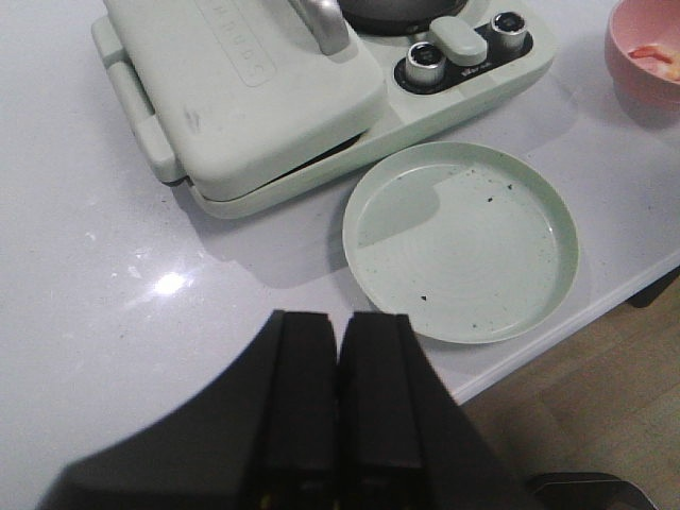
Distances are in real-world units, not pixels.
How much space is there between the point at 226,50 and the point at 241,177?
106mm

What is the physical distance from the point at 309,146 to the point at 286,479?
0.325m

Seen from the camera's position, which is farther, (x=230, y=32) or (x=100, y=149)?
(x=100, y=149)

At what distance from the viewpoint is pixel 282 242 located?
1.454ft

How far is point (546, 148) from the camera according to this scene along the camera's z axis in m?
0.486

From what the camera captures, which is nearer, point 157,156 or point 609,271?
point 157,156

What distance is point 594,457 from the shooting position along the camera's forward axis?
1.085 metres

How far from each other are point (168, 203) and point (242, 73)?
5.62 inches

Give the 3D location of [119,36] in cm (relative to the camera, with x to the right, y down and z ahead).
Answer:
(-18.2, -16.2, 43.4)

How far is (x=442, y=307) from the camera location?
1.333ft

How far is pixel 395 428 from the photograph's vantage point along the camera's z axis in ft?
0.258

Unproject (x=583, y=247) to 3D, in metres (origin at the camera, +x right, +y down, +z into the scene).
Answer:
(0.200, 0.011, 0.433)

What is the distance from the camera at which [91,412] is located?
37.7cm

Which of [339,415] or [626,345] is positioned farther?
[626,345]

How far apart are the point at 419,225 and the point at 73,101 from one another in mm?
367

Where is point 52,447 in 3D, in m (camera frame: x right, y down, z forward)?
(-0.199, 0.148, 0.366)

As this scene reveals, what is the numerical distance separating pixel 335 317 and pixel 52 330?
21.8 cm

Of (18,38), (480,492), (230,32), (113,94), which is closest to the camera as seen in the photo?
(480,492)

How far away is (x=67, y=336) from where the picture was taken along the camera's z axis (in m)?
0.406

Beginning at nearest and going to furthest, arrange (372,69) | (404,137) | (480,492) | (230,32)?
1. (480,492)
2. (372,69)
3. (230,32)
4. (404,137)

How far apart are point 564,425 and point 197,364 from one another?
38.58 inches

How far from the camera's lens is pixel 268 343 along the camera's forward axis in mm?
101

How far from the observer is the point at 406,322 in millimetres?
112
